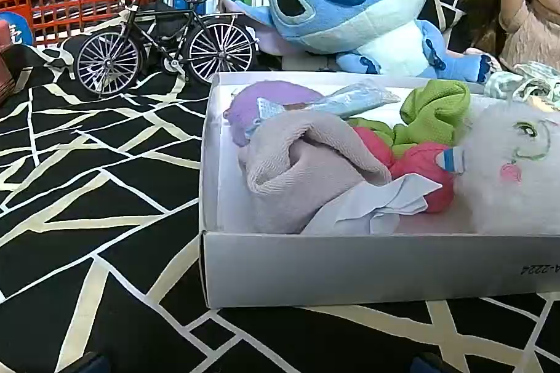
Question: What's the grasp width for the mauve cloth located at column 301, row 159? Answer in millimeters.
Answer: 42 millimeters.

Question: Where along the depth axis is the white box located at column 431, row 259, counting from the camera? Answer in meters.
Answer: 0.171 meters.

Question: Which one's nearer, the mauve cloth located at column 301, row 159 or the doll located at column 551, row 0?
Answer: The mauve cloth.

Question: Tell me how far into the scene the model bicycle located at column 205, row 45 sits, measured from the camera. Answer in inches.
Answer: 16.6 inches.

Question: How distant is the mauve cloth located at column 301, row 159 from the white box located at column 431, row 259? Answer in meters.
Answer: 0.064 meters.

